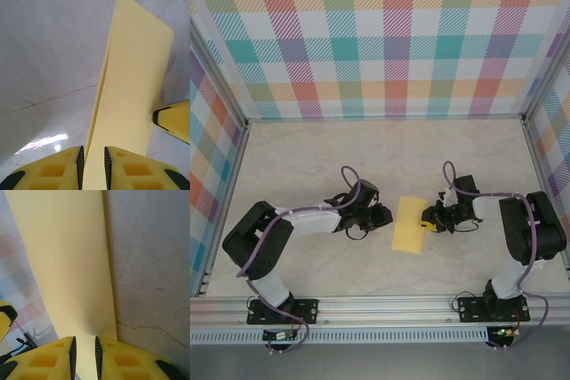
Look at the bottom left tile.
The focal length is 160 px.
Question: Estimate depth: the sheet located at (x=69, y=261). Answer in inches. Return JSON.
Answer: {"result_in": 3.3}

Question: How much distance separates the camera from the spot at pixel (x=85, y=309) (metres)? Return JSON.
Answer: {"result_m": 0.097}

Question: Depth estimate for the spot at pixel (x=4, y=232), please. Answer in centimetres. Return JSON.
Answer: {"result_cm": 16.0}

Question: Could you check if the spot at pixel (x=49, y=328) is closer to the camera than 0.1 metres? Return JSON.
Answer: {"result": false}

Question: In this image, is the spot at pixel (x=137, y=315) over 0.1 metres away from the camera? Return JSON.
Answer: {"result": false}

